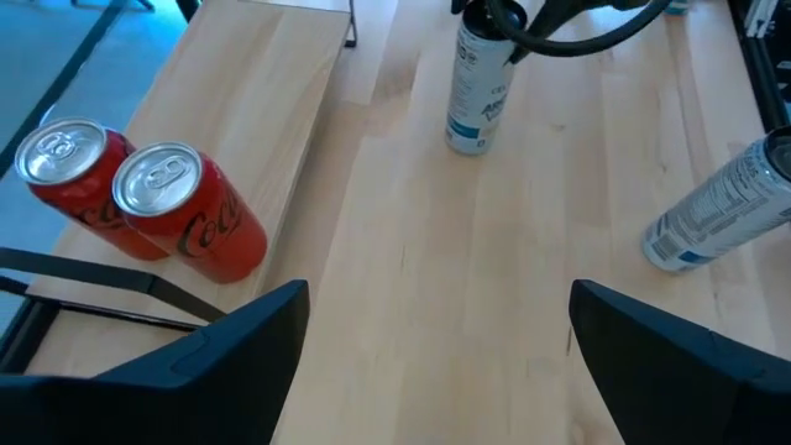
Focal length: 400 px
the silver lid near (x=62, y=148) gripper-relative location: Left by 9 inches, up by 1 inch and forward by 6 inches.
